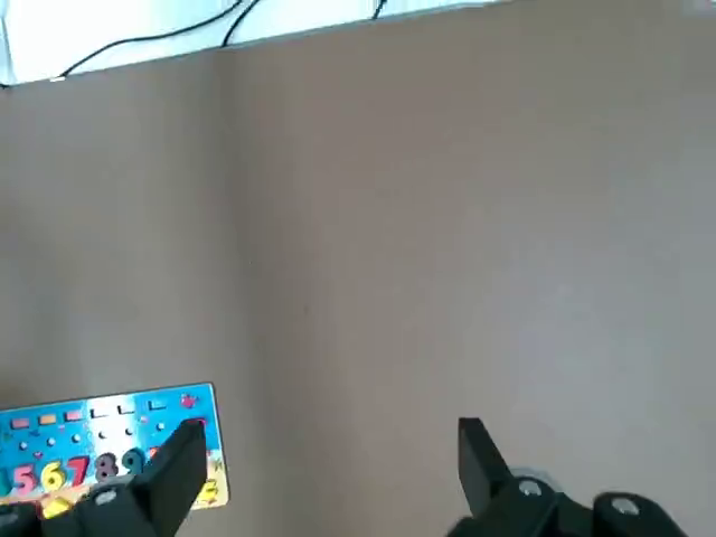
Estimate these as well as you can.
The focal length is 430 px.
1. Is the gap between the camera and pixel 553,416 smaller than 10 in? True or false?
false
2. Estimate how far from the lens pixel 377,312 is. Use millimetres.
623 mm
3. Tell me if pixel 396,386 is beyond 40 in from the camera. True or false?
false
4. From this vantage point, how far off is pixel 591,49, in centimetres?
61.9 cm
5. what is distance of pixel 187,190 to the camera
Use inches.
24.2 in
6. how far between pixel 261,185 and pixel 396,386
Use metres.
0.348 m
